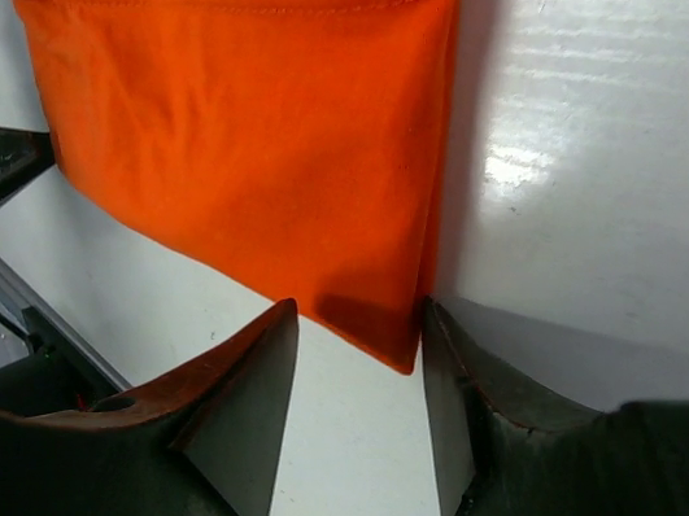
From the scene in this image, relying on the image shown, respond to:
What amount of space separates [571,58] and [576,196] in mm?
28

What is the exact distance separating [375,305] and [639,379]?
0.07 meters

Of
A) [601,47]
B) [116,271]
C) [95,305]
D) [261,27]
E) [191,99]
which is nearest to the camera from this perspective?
[601,47]

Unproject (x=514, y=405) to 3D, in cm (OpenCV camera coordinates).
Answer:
(2.5, 2.2, 7.5)

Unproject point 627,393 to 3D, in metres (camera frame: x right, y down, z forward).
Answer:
(0.065, 0.031, 0.113)

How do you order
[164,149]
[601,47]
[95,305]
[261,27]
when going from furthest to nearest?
[95,305]
[164,149]
[261,27]
[601,47]

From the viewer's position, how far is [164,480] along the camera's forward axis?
0.06 metres

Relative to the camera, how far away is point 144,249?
286 millimetres

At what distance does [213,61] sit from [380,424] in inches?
5.37

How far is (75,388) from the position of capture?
1.545 feet

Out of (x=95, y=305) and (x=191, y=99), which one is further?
(x=95, y=305)

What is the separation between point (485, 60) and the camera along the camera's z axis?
4.37 inches

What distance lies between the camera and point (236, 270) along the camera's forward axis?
18.8cm

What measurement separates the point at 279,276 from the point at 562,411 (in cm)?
11.3

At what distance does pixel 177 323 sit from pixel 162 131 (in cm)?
12.5

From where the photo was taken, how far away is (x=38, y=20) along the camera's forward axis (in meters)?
0.25

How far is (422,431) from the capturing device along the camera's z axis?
17.1 cm

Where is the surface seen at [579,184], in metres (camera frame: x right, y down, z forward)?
(0.050, -0.016, 0.106)

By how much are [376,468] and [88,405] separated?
0.36m

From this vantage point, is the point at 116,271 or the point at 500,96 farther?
the point at 116,271

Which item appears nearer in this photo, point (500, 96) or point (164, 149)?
point (500, 96)

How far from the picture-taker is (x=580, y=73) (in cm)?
9.8

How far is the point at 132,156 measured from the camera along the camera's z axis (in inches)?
8.81
